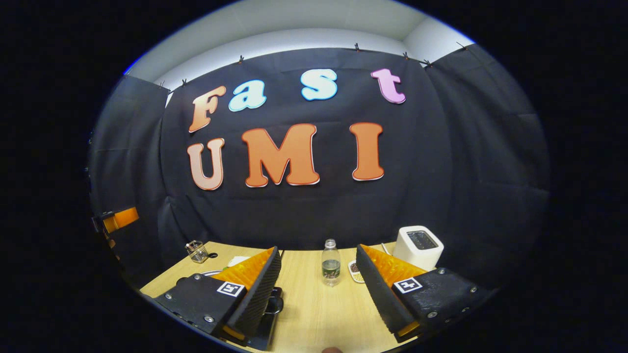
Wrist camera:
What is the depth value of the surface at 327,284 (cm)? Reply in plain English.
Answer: The z-distance from the camera to the surface at 327,284 is 44 centimeters.
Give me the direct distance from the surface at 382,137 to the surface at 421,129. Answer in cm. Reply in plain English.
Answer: The 3D distance between the surface at 382,137 and the surface at 421,129 comes to 29 centimeters.
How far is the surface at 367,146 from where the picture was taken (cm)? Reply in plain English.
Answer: In camera coordinates, the surface at 367,146 has a depth of 73 centimeters.
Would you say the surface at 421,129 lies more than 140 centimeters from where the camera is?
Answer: No
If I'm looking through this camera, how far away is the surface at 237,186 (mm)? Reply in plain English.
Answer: Measured from the camera, the surface at 237,186 is 755 millimeters away.
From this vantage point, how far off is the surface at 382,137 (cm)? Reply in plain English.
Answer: Seen from the camera, the surface at 382,137 lies at a depth of 73 centimeters.
